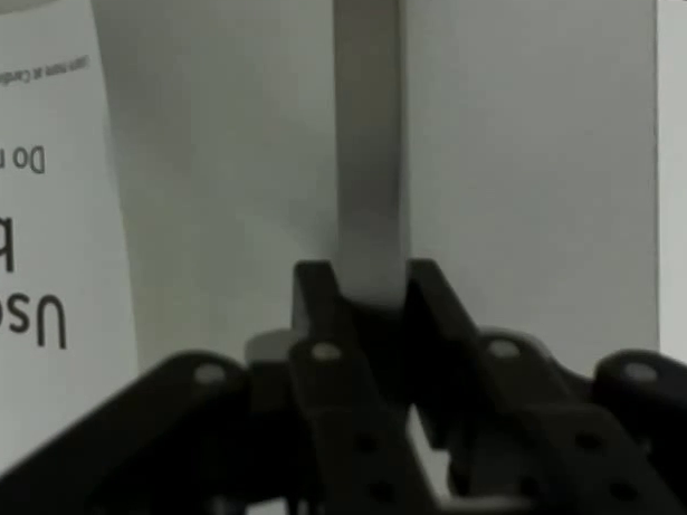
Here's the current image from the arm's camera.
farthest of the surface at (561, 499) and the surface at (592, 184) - the surface at (592, 184)
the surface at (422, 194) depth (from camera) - 19.3 cm
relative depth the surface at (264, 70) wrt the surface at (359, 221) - 4.1 cm
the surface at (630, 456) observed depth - 10.2 cm
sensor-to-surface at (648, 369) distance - 12.9 cm
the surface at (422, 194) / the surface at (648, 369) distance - 7.5 cm
